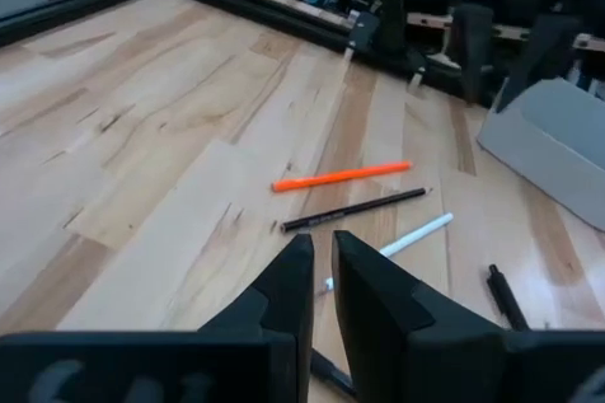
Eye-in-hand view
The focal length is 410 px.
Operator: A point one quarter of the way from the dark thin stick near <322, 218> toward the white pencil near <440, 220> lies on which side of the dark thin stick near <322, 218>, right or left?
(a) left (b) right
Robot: (b) right
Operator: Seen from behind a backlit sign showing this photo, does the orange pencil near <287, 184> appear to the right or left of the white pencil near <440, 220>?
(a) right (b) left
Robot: (a) right
